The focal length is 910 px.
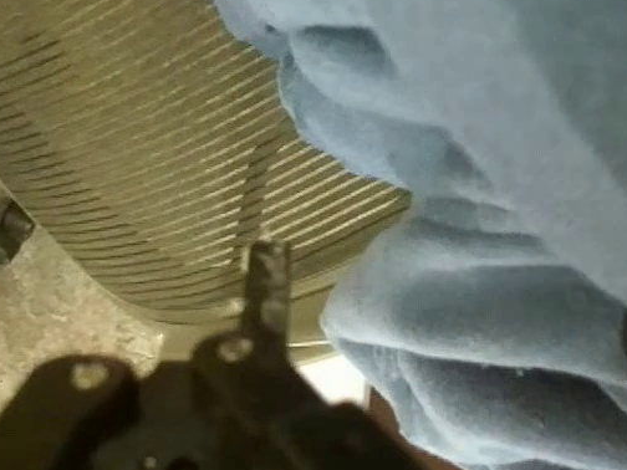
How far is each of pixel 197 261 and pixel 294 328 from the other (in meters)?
0.111

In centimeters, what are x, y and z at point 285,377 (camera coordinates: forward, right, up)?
(11.8, -0.4, -1.8)

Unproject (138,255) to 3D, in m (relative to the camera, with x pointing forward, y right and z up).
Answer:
(0.818, -0.157, -0.018)

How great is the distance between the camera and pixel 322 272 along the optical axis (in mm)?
724

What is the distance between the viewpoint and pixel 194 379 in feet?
0.407

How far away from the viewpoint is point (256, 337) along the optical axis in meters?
0.126

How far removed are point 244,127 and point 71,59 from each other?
14.3cm

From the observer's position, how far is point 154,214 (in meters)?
0.786

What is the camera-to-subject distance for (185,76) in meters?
0.680

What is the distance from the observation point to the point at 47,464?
0.100 metres

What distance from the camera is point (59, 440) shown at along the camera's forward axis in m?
0.103

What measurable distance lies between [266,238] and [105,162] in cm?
15.3

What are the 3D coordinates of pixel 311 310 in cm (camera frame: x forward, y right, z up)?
(73.0, -0.2, -5.9)

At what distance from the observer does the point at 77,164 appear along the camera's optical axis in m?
0.775

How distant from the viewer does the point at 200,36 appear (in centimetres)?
65.5

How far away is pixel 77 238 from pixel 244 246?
6.93 inches
